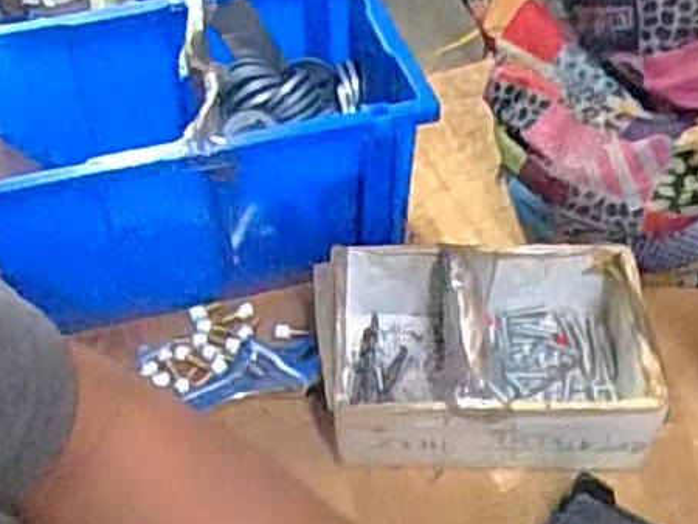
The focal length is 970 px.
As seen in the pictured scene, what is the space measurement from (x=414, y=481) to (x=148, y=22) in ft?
1.359

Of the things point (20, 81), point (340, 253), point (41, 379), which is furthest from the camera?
point (20, 81)

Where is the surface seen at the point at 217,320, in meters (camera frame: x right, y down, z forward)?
(-0.105, 0.047, 0.769)

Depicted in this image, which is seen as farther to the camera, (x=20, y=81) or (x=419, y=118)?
(x=20, y=81)

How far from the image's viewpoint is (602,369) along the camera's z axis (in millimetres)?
727

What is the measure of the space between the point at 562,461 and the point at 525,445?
0.033 metres

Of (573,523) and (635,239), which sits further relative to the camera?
(635,239)

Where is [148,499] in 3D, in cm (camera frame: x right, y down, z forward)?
(-8.3, 9.9, 39.2)

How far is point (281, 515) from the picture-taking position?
0.408 m

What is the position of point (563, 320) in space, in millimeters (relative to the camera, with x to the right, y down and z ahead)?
(166, 46, 760)

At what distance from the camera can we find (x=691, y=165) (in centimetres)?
70.7

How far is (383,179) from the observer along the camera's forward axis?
71.2 cm

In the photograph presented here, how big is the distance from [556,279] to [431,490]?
194 mm

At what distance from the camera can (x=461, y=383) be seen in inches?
24.74

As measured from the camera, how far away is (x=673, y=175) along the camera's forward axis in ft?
2.338

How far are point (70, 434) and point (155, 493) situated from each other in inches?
1.69

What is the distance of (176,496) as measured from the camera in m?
0.394

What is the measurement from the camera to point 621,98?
76.9 centimetres

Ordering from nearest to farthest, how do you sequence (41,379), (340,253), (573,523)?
(41,379)
(573,523)
(340,253)

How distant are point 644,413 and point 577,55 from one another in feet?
1.015

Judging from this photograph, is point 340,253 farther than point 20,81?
No

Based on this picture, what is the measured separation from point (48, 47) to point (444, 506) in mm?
477

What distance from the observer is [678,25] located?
2.399 ft
